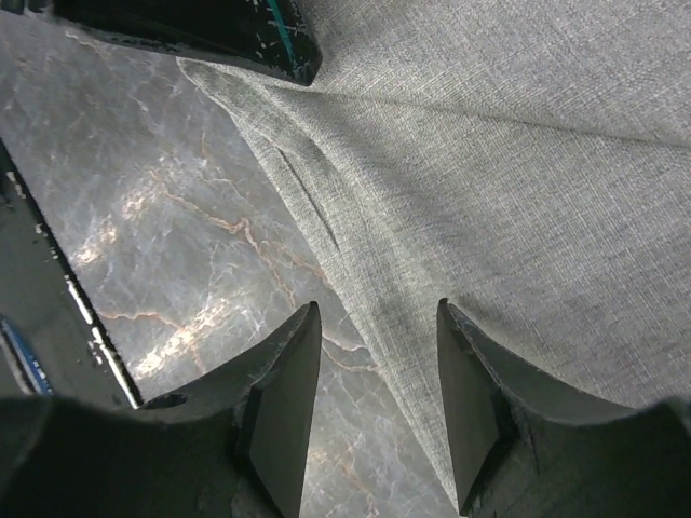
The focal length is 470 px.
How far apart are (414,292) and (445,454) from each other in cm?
6.5

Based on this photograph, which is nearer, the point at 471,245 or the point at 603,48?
the point at 603,48

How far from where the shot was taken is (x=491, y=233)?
0.516 ft

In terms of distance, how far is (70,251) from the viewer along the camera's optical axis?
0.865 ft

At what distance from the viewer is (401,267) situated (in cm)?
17.1

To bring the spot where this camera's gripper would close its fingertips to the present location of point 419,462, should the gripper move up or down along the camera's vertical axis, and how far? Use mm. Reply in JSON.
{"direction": "down", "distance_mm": 64}

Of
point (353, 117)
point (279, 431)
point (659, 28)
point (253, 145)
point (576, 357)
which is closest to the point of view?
point (279, 431)

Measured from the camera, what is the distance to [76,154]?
0.827ft

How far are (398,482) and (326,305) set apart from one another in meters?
0.079

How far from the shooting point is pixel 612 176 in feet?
0.455

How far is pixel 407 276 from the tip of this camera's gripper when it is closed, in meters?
0.027

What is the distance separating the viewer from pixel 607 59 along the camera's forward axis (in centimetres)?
13.1

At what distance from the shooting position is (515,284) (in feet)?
0.511

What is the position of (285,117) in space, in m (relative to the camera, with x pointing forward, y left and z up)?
(0.186, 0.023, 0.056)

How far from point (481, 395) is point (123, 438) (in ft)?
0.185

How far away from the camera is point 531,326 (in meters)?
0.155

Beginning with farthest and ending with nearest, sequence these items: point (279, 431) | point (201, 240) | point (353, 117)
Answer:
point (201, 240) > point (353, 117) > point (279, 431)

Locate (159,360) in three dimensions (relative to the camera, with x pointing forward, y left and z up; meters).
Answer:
(0.244, 0.094, -0.052)

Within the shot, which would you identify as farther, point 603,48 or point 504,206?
point 504,206

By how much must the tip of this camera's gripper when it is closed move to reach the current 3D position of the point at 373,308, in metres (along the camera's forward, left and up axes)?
(0.029, 0.000, -0.001)

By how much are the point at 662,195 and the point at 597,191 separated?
0.72 inches

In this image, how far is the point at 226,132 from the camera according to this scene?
0.207 m

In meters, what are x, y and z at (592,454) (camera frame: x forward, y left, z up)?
(0.042, -0.023, -0.018)

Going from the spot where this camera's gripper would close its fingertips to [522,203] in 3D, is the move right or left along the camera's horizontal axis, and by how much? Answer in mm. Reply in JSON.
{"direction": "right", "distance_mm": 48}

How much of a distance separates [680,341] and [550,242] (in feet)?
0.164

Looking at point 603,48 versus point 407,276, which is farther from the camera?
point 407,276

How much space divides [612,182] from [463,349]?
82 mm
